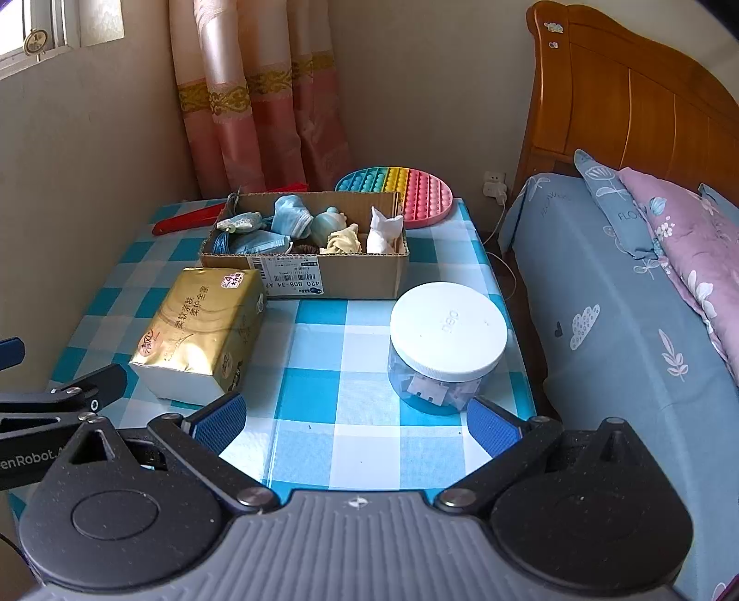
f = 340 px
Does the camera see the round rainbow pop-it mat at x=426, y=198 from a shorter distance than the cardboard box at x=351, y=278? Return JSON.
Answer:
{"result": false}
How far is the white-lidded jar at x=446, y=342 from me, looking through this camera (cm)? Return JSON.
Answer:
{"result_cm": 25.8}
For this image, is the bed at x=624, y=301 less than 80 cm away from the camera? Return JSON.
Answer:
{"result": true}
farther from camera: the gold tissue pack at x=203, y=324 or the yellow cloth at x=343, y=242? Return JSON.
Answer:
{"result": "yellow cloth"}
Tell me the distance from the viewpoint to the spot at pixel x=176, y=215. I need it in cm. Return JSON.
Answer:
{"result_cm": 54.1}
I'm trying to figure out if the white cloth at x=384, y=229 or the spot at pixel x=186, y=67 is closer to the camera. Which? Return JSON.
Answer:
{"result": "white cloth at x=384, y=229"}
